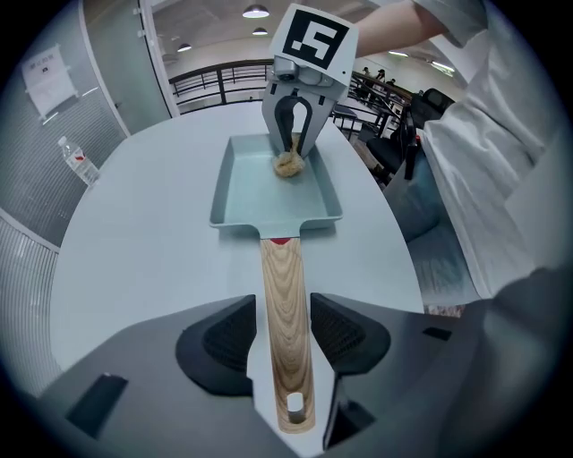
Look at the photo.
> What's the range from the camera to the point at (239, 195) in m? Format: JSON
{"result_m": 0.201}
> Need the closer of the point at (397, 287) and the point at (286, 335) to the camera. Format: JSON
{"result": "point at (286, 335)"}
> Compute the depth of the point at (192, 189) in camera coordinates. (Unit: m) Format: JSON
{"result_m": 0.205}
> Report the depth value at the point at (231, 147). (Unit: m) Format: JSON
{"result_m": 0.226}
